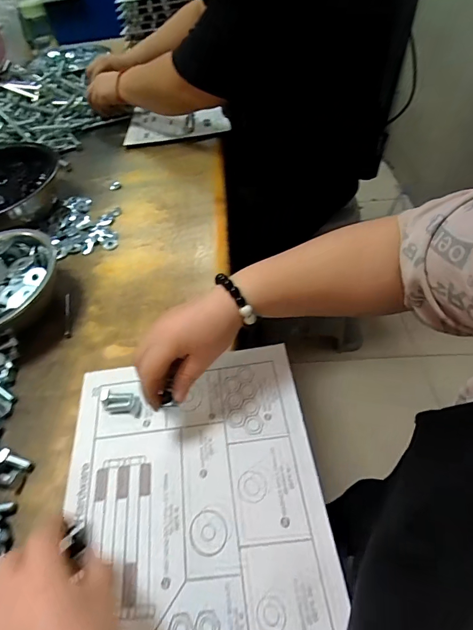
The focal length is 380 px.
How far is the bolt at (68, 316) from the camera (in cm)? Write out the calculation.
Edges: (68, 293), (67, 338)
Physical size ≈ 6.1 cm
Size in pixels = sqrt((68 - 67)^2 + (338 - 293)^2) = 45 px
Depth = focal length * physical size / size in pixels = 380 * 6.1 / 45 = 51.5 cm
